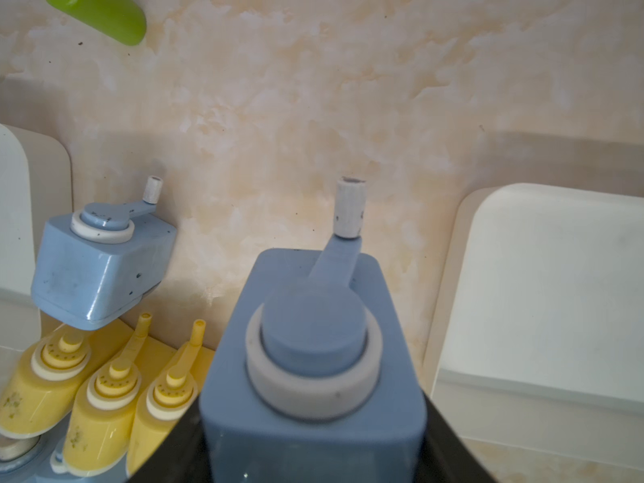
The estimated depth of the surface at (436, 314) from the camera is 24 cm.
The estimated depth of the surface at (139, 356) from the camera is 23 cm.
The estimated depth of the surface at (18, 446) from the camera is 22 cm.
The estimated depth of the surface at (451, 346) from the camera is 25 cm.
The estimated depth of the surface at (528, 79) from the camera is 20 cm.
